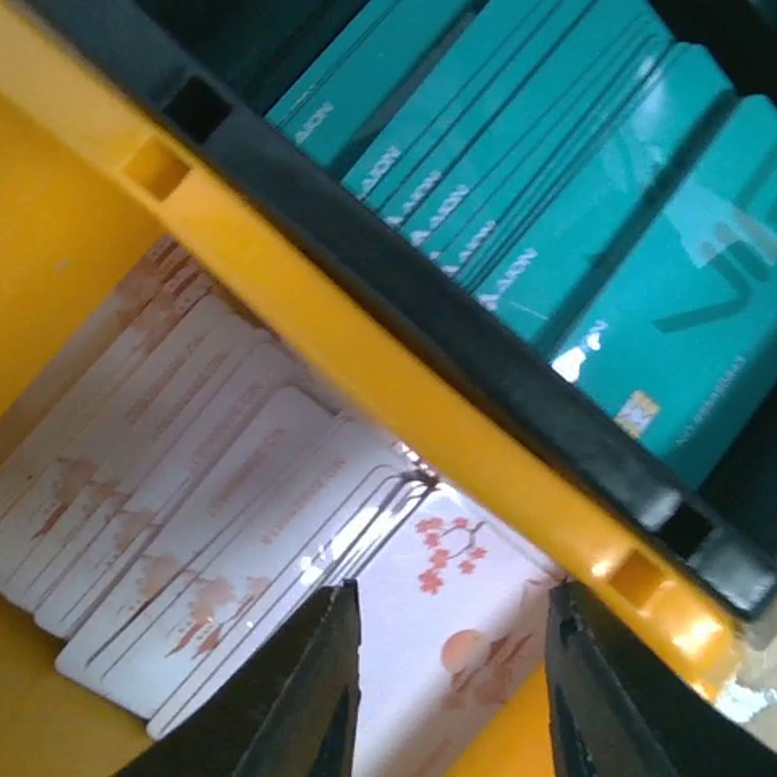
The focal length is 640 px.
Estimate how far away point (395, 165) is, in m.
0.146
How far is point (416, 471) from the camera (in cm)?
15.5
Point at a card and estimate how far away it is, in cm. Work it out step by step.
Position in the image: (114, 534)
Edges: (39, 625), (275, 346)
Apparent size = sqrt((275 - 39)^2 + (625 - 346)^2) = 365 px
Actual size ≈ 8.8 cm
Depth = focal length * actual size / apparent size = 640 * 8.8 / 365 = 15.4 cm
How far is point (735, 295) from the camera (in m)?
0.154
